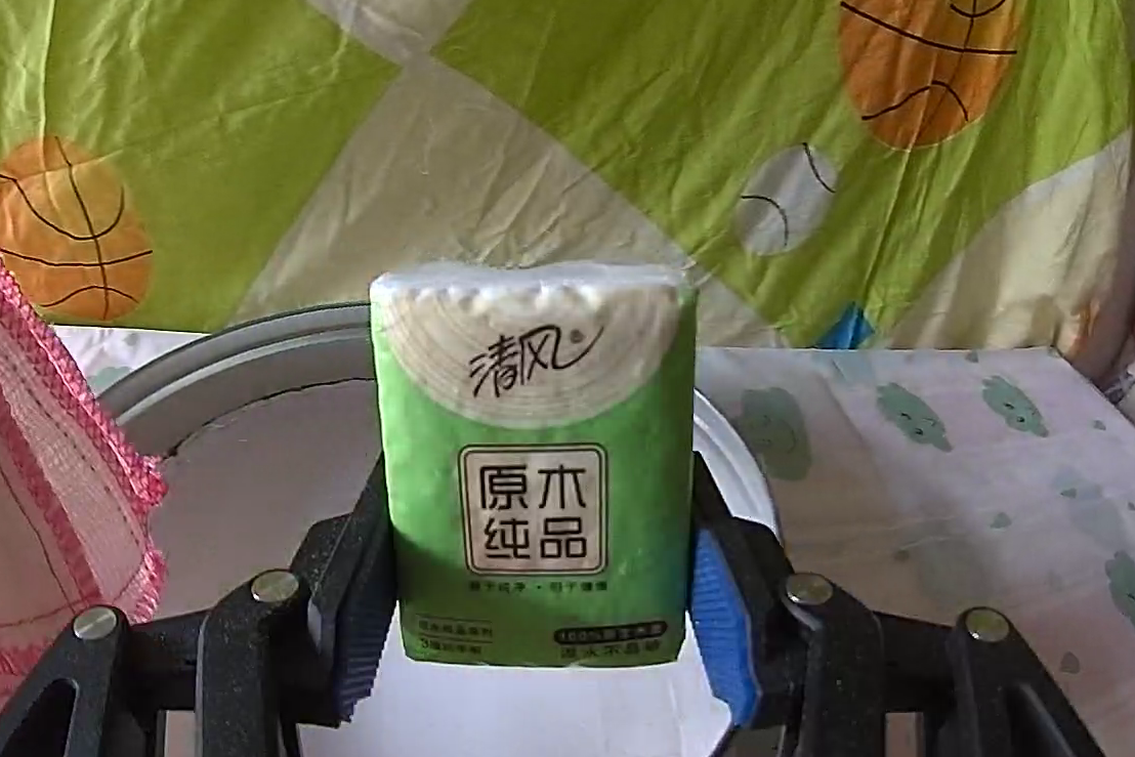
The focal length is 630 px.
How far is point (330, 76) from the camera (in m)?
0.30
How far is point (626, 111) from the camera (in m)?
0.33
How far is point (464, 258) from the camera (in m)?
0.38
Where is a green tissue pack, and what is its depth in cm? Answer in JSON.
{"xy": [538, 395], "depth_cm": 9.1}
